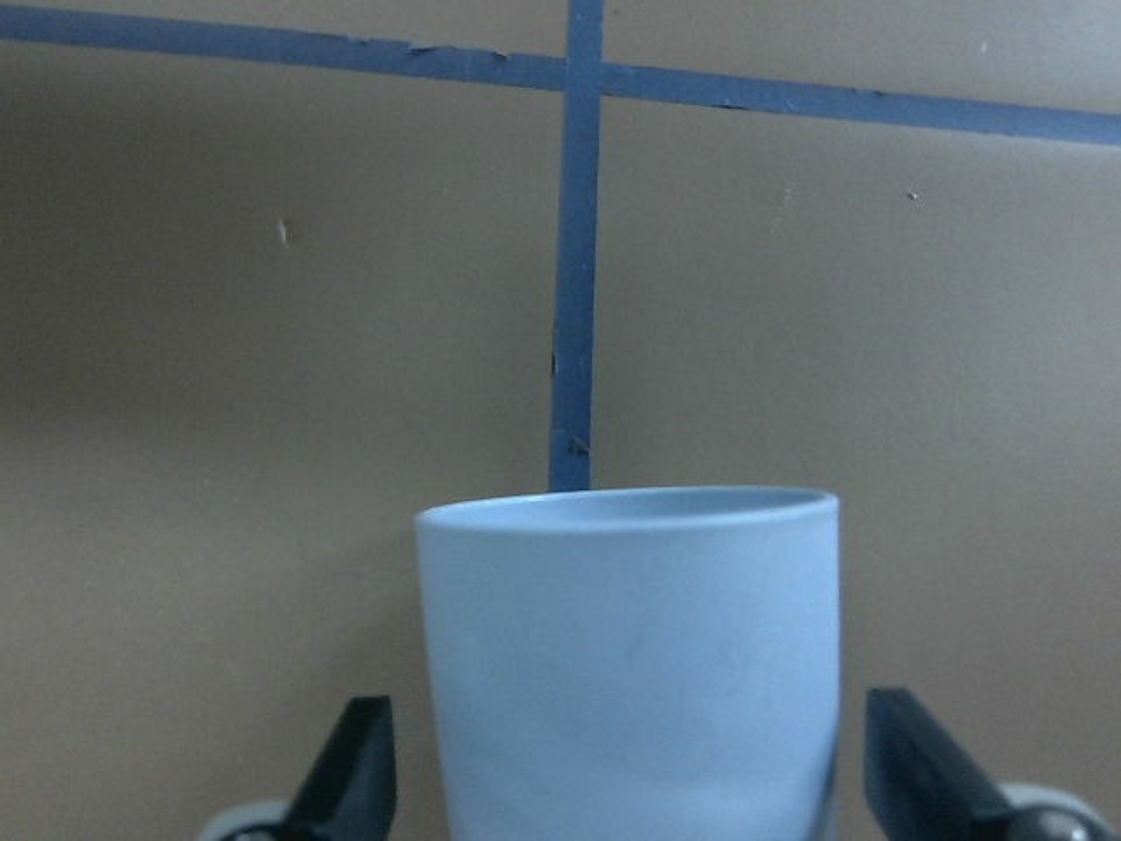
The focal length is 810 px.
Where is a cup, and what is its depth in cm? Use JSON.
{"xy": [636, 652], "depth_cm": 13.4}
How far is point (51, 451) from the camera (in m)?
0.190
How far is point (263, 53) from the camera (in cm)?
21.2
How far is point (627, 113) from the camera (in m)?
0.220
